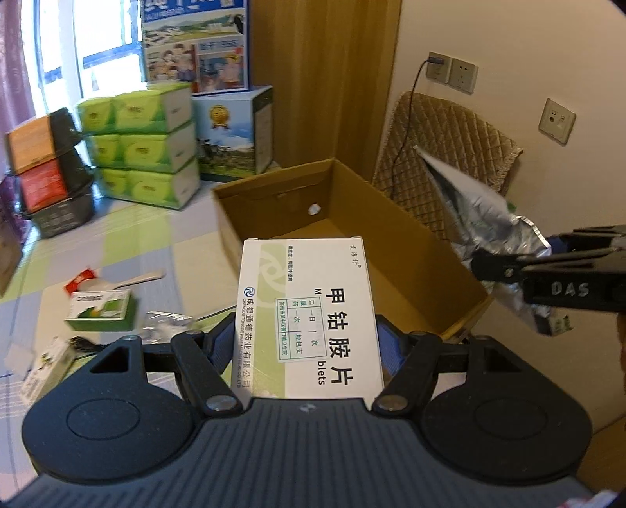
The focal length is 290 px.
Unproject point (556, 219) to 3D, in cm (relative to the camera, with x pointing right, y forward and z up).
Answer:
(62.3, 53.1, 7.4)

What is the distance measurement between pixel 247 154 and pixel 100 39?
137.2 cm

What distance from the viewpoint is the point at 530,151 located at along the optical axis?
539mm

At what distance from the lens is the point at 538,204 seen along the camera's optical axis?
567mm

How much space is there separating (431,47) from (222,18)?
60.0 cm

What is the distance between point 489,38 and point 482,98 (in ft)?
0.575

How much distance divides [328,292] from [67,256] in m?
0.573

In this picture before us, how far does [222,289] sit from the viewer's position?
0.426 meters

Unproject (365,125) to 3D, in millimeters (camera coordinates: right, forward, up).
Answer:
(193, 913, 418)

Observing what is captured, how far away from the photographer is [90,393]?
51 mm

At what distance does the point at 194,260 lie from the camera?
46.3 centimetres

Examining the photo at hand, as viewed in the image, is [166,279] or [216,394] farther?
[166,279]

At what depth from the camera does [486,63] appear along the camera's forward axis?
0.537 metres

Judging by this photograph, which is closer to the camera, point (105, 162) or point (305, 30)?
point (105, 162)

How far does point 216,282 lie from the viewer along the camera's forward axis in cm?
43.5

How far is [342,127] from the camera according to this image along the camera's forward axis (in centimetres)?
86.9

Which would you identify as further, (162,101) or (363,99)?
(363,99)

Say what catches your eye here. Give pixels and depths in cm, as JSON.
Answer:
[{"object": "checked tablecloth", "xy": [129, 250], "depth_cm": 46.6}, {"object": "white spoon", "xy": [133, 281], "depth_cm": 41.5}, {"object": "open cardboard box", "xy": [391, 231], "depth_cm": 40.8}, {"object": "red wrapper", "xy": [78, 279], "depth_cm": 37.6}, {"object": "green box", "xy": [102, 313], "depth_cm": 33.4}, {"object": "white medicine box", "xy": [309, 317], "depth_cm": 13.8}]
